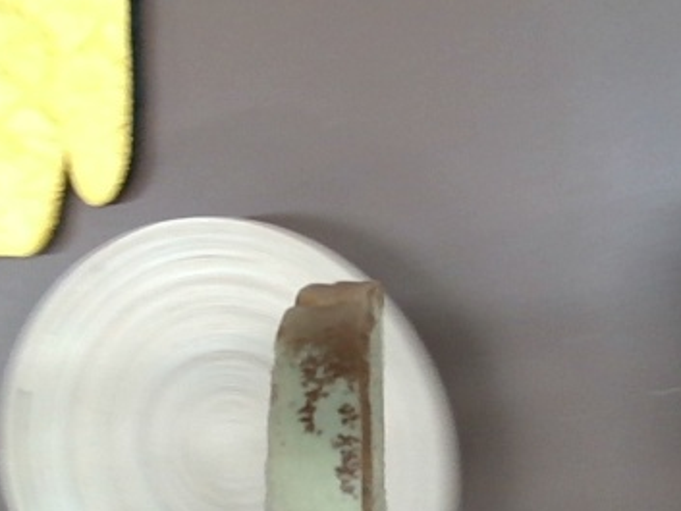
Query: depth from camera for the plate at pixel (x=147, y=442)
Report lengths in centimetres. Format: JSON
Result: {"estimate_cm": 50}
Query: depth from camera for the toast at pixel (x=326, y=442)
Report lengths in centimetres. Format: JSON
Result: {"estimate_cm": 13}
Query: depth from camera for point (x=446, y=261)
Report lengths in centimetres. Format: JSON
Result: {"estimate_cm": 45}
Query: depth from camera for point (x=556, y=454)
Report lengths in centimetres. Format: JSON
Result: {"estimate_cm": 43}
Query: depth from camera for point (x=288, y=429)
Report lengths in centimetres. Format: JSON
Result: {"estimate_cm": 13}
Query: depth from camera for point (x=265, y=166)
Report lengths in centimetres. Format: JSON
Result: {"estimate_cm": 49}
